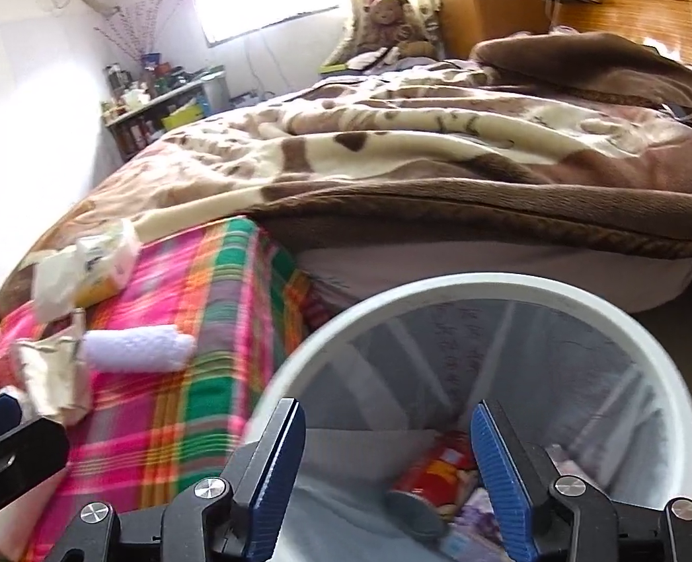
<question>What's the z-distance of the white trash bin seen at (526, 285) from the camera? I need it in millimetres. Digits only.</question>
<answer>252</answer>
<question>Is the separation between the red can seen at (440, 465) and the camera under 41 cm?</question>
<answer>Yep.</answer>
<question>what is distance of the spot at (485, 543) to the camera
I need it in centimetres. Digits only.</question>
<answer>22.6</answer>
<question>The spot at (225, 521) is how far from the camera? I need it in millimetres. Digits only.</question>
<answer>70</answer>
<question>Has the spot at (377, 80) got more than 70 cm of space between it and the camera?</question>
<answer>Yep.</answer>
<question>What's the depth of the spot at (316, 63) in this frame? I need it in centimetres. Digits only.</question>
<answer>239.4</answer>
